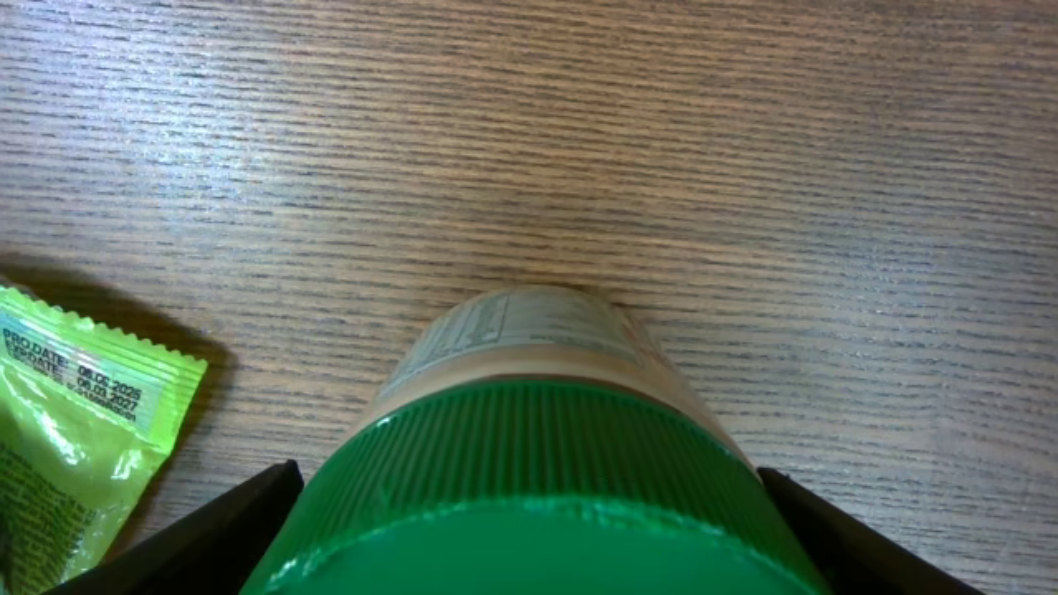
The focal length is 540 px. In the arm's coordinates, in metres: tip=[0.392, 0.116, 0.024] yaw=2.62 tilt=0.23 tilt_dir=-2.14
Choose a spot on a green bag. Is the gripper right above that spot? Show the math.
Green bag: at (96, 387)
Where the gripper would land: (522, 412)
Offset right in the picture ≈ -0.096 m
Offset up in the picture ≈ 0.010 m
Picture right, in the arm's axes = (cos(yaw), sin(yaw)) = (cos(2.62), sin(2.62)) = (-0.867, 0.498)
Picture up, in the arm's axes = (-sin(yaw), cos(yaw)) = (-0.498, -0.867)
Move = offset right × picture right + offset up × picture up = -0.096 × (-0.867, 0.498) + 0.010 × (-0.498, -0.867) = (0.078, -0.056) m
New position = tip + move = (0.392, 0.116) + (0.078, -0.056) = (0.470, 0.060) m
Distance to move = √(0.078² + (-0.056)²) = 0.096 m
Lined up (within 0.02 m)? 0.096 ≥ 0.02, so no
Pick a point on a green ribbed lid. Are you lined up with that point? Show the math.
Green ribbed lid: at (526, 486)
Where the gripper would land: (522, 412)
Offset right in the picture ≈ 0.000 m
Offset up in the picture ≈ 0.028 m, after correcting for the viewing angle (in raw pixels, the point is below the landing spot)
Picture right, in the arm's axes = (cos(yaw), sin(yaw)) = (cos(2.62), sin(2.62)) = (-0.867, 0.498)
Picture up, in the arm's axes = (-sin(yaw), cos(yaw)) = (-0.498, -0.867)
Move = offset right × picture right + offset up × picture up = 0.000 × (-0.867, 0.498) + 0.028 × (-0.498, -0.867) = (-0.014, -0.024) m
New position = tip + move = (0.392, 0.116) + (-0.014, -0.024) = (0.378, 0.092) m
Distance to move = √((-0.014)² + (-0.024)²) = 0.028 m
Lined up (within 0.02 m)? 0.028 ≥ 0.02, so no
